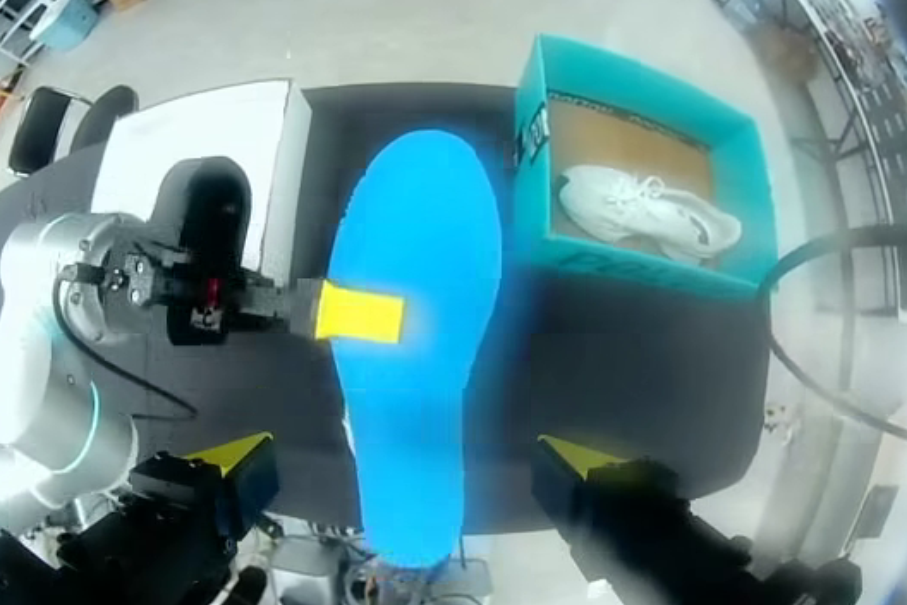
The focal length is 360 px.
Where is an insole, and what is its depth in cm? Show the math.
Pixel: (418, 236)
Opposite edges: (332, 348), (476, 348)
Apparent span = 476 - 332 = 144 px
Physical span ≈ 7.2 cm
Distance = focal length * physical span / apparent span = 360 * 7.2 / 144 = 18.0 cm
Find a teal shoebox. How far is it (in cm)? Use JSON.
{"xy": [576, 73], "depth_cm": 39.7}
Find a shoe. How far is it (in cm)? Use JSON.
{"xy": [610, 203], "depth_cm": 40.1}
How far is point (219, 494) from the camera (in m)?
0.075
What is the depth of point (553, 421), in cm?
48.1
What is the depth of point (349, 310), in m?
0.166
